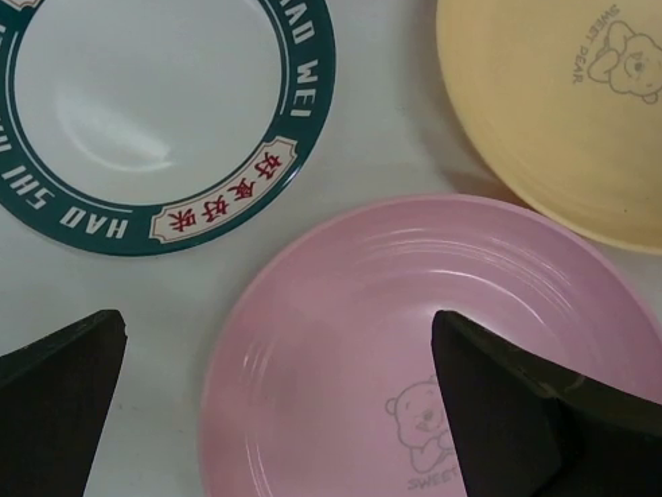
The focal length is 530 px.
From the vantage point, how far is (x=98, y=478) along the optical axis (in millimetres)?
228

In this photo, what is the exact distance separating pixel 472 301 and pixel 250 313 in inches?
4.03

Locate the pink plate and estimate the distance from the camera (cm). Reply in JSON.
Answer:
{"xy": [409, 365], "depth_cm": 24.0}

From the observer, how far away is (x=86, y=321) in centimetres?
12.6

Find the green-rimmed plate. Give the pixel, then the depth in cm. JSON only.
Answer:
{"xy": [147, 82], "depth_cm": 25.4}

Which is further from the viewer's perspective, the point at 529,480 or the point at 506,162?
the point at 506,162

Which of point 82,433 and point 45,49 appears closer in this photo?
point 82,433

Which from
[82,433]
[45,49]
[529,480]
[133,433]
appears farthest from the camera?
[45,49]

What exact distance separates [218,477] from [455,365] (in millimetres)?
147

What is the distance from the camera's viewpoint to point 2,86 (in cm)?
24.5

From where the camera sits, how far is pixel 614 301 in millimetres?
239

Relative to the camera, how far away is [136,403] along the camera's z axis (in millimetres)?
234

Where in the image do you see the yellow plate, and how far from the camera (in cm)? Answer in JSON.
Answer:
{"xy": [584, 82], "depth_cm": 25.9}

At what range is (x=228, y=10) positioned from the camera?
0.260 m

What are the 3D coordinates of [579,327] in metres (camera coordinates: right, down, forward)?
(0.113, 0.036, 0.244)

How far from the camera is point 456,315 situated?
137 millimetres

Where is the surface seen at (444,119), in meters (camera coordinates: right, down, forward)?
(0.054, -0.062, 0.257)

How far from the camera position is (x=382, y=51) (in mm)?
261

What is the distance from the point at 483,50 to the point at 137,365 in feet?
0.732

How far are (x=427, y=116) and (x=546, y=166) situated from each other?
0.200 ft
